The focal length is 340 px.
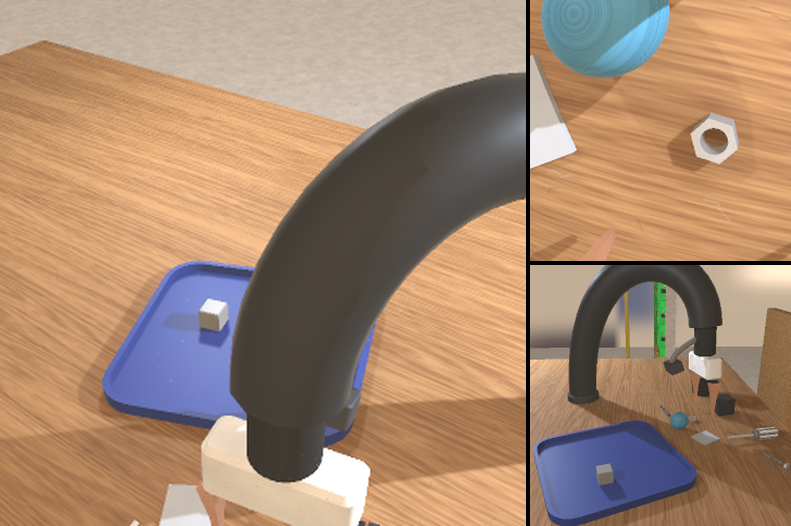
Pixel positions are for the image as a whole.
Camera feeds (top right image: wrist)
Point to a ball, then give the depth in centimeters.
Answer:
(605, 13), 9.0 centimeters

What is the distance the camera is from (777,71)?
4.74 inches

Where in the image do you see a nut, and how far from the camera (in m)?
(712, 150), 0.132 m

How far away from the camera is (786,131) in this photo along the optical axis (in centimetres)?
12.6

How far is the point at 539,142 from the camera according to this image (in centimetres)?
15.5

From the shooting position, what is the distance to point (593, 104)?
0.475 ft

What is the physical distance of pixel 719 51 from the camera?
0.12 meters

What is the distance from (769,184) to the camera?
0.443 ft

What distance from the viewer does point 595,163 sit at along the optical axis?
0.505 feet
